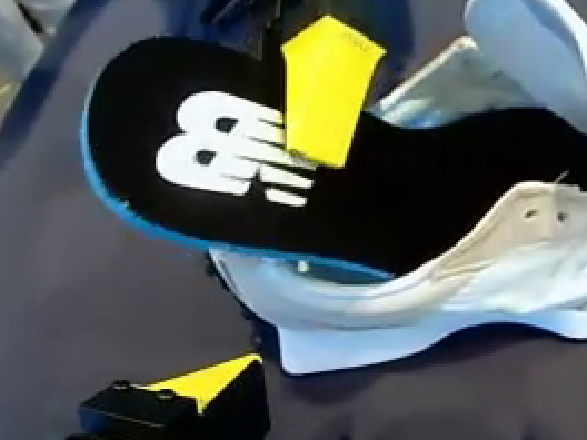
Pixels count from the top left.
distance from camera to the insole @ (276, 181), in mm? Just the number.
129
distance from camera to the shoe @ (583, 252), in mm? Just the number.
160
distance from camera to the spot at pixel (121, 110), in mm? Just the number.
106
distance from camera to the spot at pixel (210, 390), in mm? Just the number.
92
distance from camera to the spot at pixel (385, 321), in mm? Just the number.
175
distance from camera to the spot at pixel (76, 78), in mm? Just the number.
438
